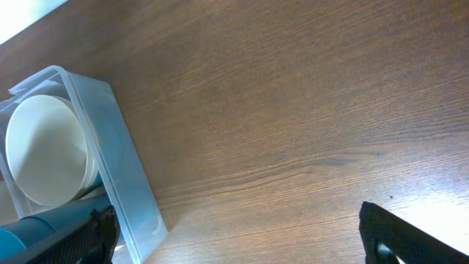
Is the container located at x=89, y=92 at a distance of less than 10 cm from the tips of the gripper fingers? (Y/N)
N
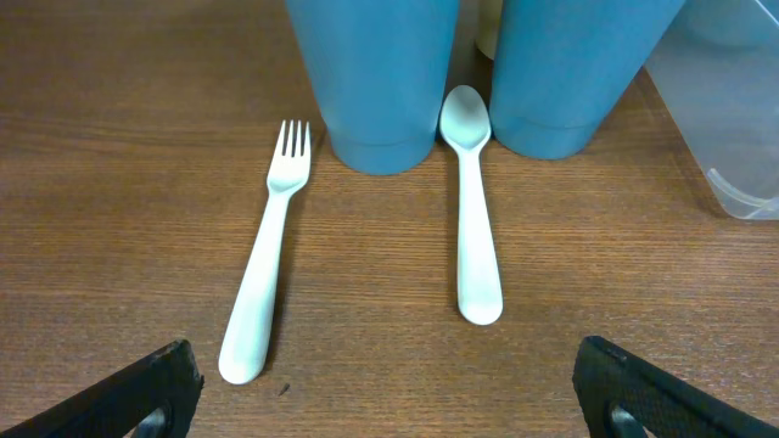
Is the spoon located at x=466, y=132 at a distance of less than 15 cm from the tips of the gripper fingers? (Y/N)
N
